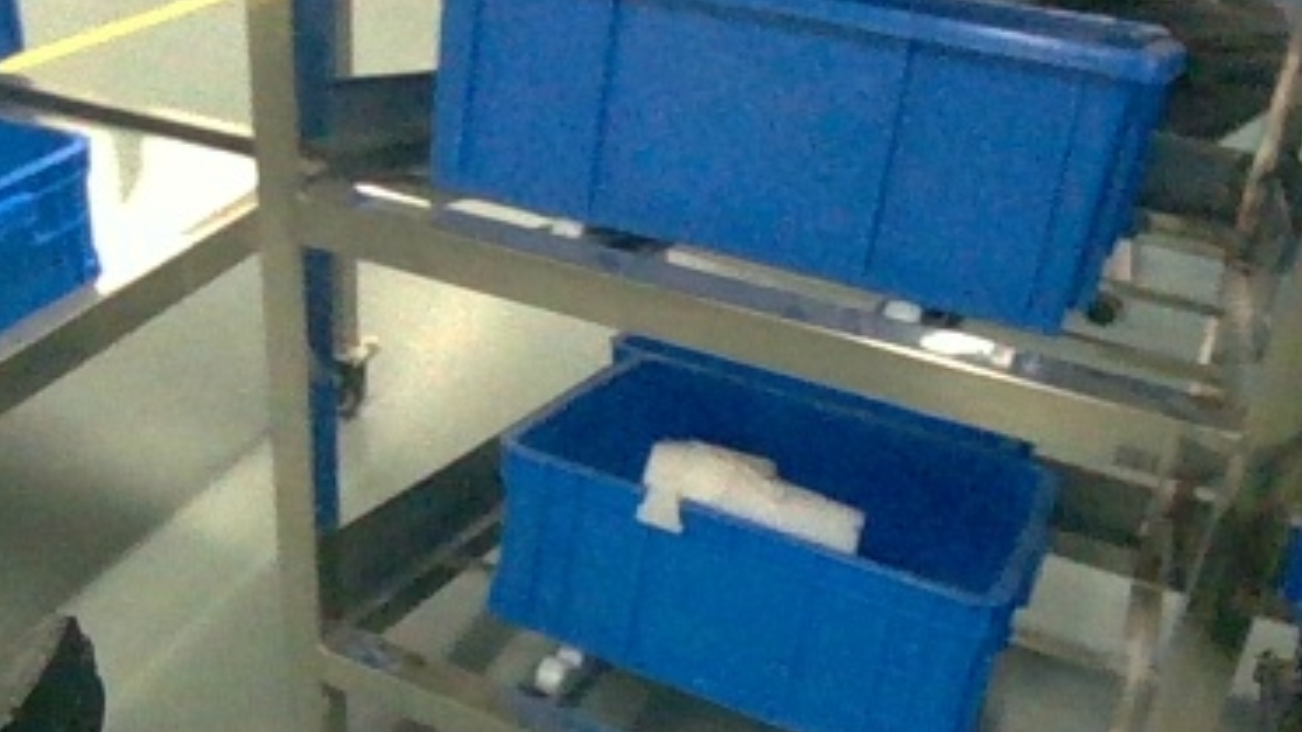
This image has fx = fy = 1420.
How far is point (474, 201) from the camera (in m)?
1.028
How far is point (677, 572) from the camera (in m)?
1.163
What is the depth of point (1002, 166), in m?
0.854
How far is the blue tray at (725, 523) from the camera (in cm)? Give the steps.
True span ≈ 42.7 cm
Edge pixels: (507, 443), (1010, 628)
Span in pixels = sqrt((1010 - 507)^2 + (628 - 443)^2) = 536 px
Depth = focal length * true span / span in pixels = 1420 * 42.7 / 536 = 113.1 cm
